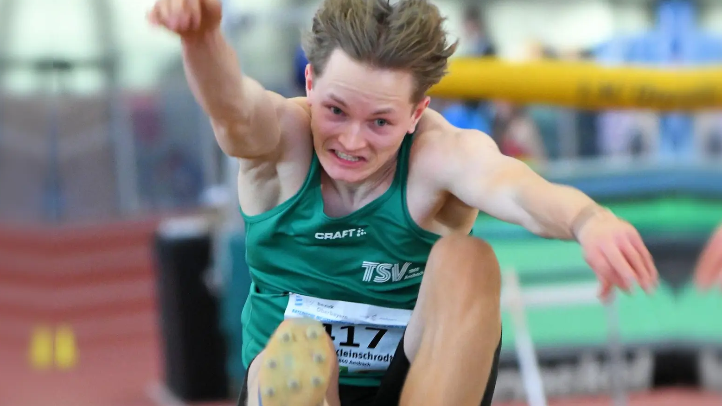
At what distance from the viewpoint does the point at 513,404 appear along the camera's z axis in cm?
776

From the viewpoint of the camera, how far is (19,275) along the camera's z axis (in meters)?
13.9

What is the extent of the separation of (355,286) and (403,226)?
5.8 inches

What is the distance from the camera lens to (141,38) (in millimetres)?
14419

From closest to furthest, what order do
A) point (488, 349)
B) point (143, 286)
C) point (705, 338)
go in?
point (488, 349) → point (705, 338) → point (143, 286)

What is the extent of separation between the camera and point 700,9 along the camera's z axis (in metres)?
9.88

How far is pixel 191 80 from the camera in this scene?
2.97 m

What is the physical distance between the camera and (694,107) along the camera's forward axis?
20.3 ft

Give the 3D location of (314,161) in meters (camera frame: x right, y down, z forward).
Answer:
(-0.09, -0.08, 3.32)

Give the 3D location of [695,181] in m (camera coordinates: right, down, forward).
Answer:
(1.46, -0.09, 7.91)

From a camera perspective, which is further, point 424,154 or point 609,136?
point 609,136

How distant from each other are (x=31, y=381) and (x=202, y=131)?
175 inches

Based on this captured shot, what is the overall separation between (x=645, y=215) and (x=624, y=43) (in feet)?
3.94

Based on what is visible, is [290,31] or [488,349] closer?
[488,349]

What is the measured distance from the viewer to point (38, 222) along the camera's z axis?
14677mm

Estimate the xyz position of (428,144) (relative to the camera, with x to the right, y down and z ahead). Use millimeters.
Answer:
(125, -107, 3340)

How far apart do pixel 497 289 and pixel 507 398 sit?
4703 mm

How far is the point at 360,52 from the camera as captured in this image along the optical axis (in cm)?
306

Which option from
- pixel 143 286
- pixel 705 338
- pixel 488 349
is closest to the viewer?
pixel 488 349

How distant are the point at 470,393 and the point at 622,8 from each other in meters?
8.22

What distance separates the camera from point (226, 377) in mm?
8414

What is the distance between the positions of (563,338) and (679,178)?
2.87ft

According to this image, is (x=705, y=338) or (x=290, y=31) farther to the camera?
(x=290, y=31)
